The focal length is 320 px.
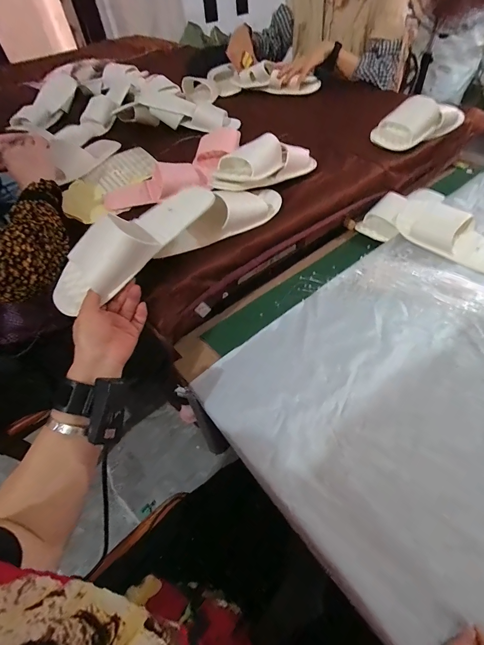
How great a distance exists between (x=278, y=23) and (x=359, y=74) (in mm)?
372

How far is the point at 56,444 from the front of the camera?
0.351 m

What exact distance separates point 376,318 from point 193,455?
828 mm

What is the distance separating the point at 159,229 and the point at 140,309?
0.124 meters

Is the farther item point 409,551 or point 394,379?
point 394,379

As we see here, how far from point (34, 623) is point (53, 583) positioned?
0.024m

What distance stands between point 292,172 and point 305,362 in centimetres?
38.1

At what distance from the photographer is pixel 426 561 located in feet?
1.117

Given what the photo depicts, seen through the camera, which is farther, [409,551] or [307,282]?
[307,282]

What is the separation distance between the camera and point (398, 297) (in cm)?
56.8

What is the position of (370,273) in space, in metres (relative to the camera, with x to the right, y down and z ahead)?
(0.237, -0.090, 0.596)

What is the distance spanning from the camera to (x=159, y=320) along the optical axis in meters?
0.467

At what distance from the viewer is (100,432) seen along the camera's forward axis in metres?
0.344

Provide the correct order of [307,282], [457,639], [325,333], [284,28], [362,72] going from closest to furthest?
[457,639]
[325,333]
[307,282]
[362,72]
[284,28]

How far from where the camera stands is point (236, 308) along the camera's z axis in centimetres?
59.3

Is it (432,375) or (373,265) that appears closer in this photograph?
(432,375)

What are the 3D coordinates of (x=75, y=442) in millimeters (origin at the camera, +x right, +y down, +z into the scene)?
(-183, 131, 354)

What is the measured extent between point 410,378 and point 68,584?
45.7 cm

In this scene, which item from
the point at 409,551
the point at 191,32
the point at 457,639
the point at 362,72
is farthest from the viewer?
the point at 191,32

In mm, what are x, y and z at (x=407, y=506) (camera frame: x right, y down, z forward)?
(191, 213, 374)

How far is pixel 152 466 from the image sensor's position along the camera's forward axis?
108.1cm

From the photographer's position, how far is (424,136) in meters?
0.697

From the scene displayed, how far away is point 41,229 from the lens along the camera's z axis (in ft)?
1.623
